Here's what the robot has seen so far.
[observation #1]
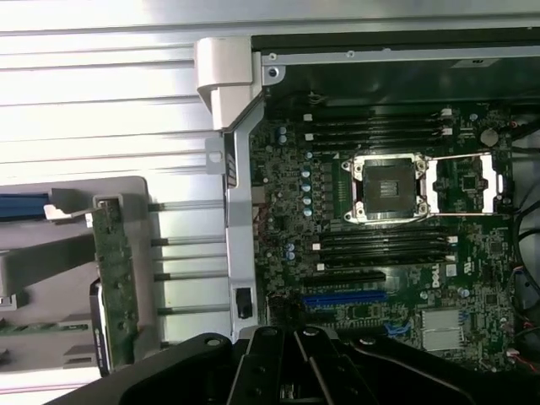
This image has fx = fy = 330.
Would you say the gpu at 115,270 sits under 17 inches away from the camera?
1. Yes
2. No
1
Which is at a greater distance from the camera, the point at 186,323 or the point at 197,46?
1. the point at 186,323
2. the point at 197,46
1
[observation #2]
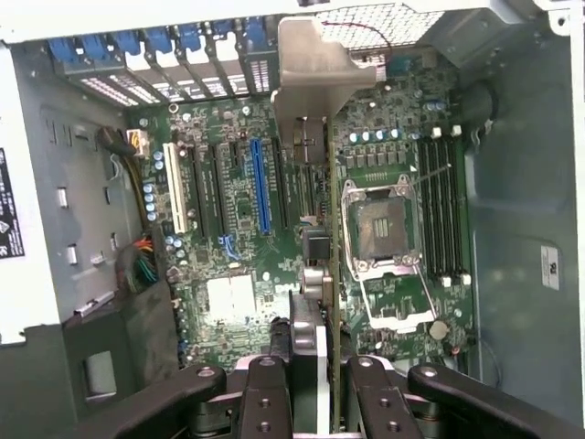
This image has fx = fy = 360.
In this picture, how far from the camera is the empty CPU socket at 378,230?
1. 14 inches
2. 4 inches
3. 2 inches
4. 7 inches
1
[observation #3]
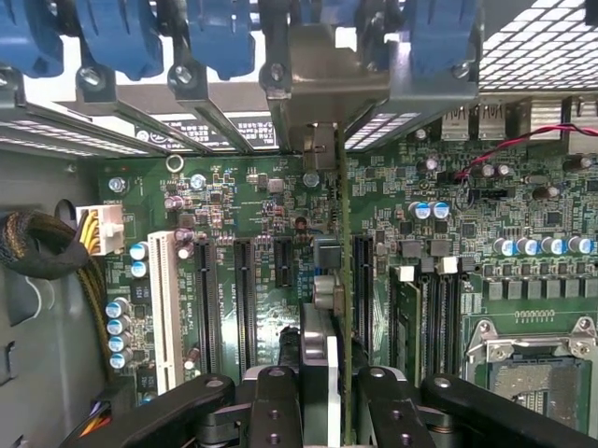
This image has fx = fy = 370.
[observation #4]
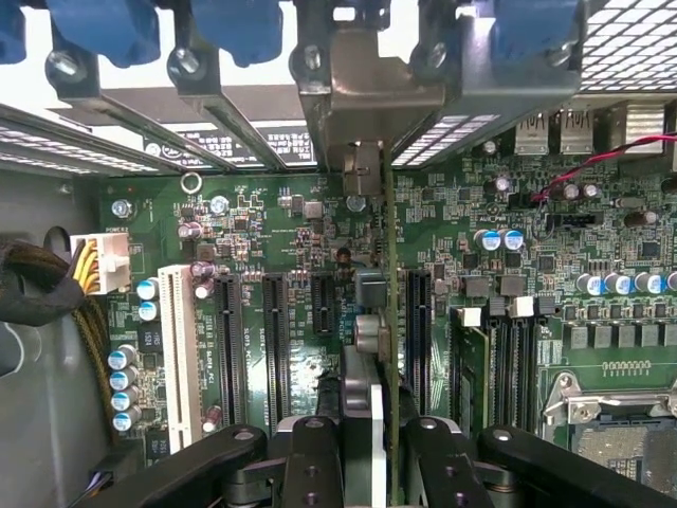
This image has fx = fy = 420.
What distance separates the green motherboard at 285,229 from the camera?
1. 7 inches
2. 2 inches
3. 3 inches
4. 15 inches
1
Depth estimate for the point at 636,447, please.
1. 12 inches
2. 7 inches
2
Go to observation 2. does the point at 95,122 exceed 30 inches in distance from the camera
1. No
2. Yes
1
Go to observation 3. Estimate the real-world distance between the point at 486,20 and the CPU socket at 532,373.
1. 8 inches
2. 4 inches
1
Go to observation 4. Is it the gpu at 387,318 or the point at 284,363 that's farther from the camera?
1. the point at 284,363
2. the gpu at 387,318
1
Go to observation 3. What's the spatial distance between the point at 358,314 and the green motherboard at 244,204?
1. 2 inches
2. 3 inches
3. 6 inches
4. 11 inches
2
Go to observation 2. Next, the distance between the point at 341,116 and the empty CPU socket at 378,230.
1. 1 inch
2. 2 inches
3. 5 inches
3
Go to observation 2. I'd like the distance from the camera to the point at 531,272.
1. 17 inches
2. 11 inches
2
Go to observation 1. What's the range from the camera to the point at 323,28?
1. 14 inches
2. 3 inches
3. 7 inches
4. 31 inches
1
